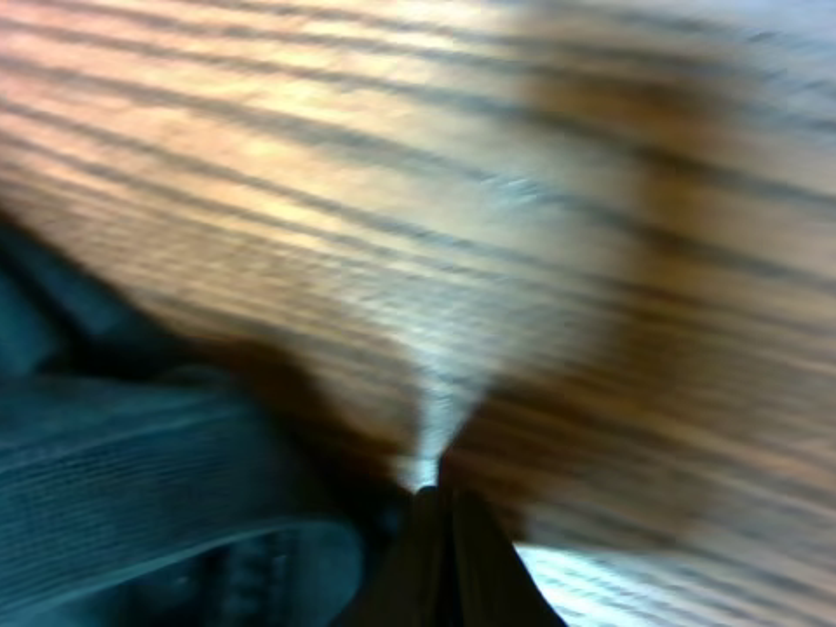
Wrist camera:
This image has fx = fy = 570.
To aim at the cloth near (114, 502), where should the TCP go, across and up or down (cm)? left 4.7 centimetres, up 1.4 centimetres
